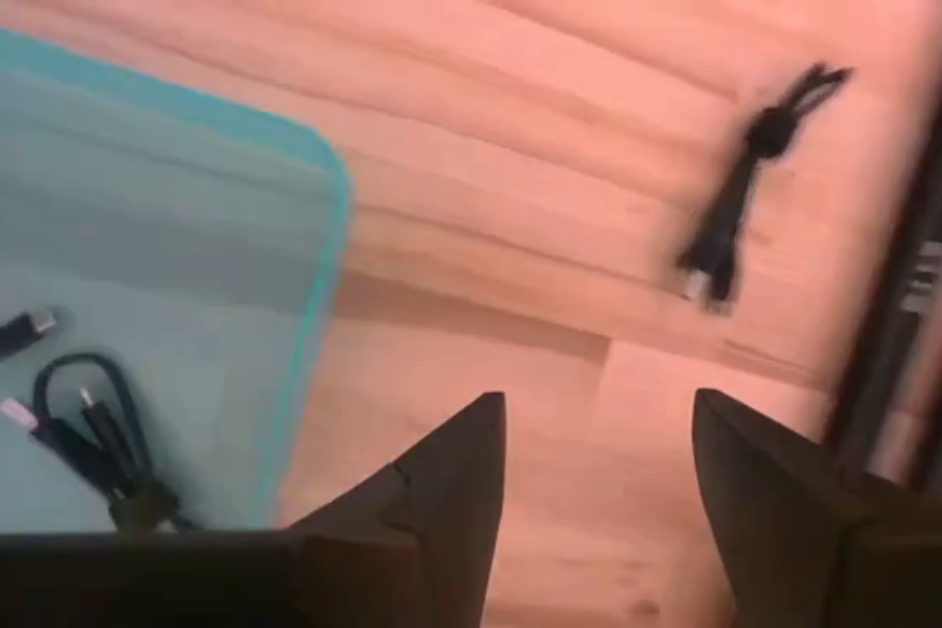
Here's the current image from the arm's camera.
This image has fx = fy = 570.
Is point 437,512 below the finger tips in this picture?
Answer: Yes.
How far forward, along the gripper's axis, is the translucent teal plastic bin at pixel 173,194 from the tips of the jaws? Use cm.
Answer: The translucent teal plastic bin at pixel 173,194 is 12 cm ahead.
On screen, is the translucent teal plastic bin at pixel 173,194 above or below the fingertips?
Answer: In the photo, the translucent teal plastic bin at pixel 173,194 is above the fingertips.
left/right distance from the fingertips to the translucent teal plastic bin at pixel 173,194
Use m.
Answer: Probably 0.15 m left.
